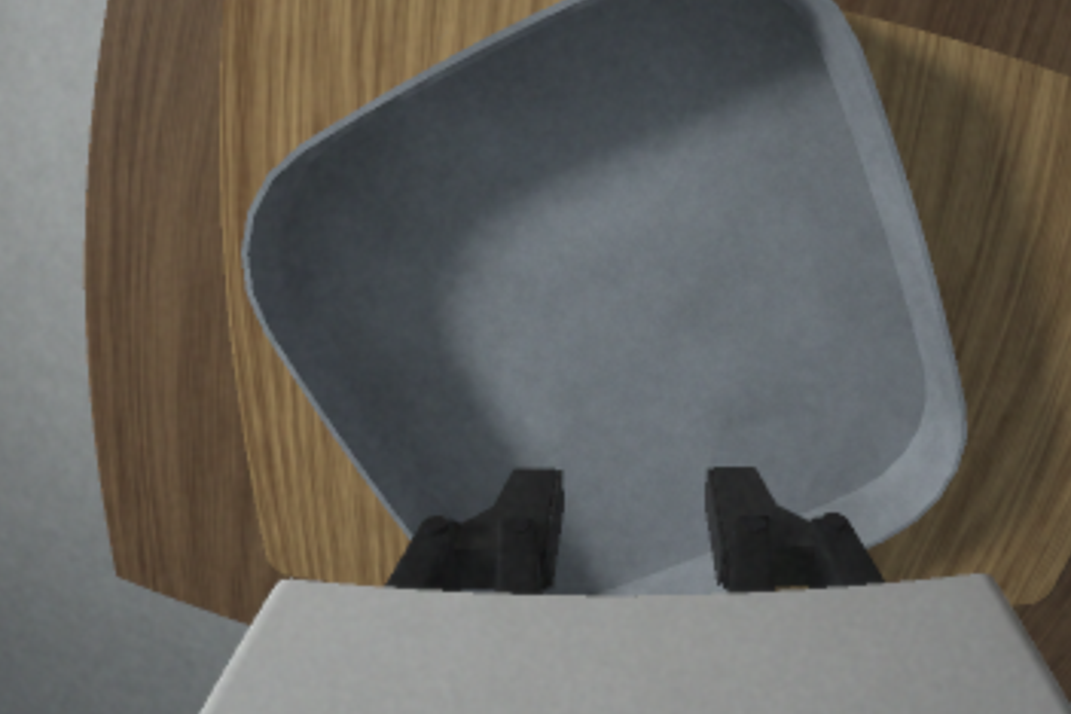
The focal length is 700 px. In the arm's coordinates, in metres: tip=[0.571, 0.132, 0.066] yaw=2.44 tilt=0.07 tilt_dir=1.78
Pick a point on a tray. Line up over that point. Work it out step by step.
Tray: pixel (623, 276)
Where the gripper would land: (616, 311)
Gap right in the image ≈ 0.002 m
Gap up in the image ≈ 0.013 m
Image right, in the arm's axes = (cos(yaw), sin(yaw)) = (cos(2.44), sin(2.44)) = (-0.764, 0.645)
Image up, in the arm's axes = (-sin(yaw), cos(yaw)) = (-0.645, -0.764)
Move = gap right × image right + gap up × image up = 0.002 × (-0.764, 0.645) + 0.013 × (-0.645, -0.764) = (-0.010, -0.009) m
New position = tip + move = (0.571, 0.132) + (-0.010, -0.009) = (0.561, 0.123) m
Distance to move = √((-0.010)² + (-0.009)²) = 0.013 m
Lined up to begin with (within 0.02 m)? 0.013 < 0.02, so yes
